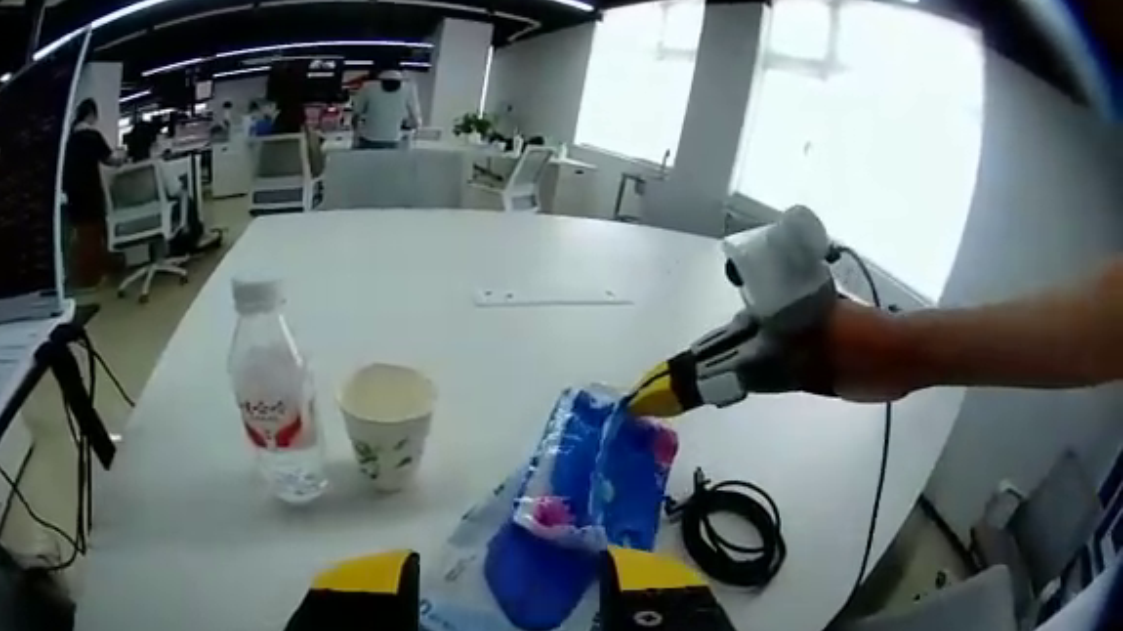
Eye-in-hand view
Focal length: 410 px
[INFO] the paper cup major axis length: 8.7 cm
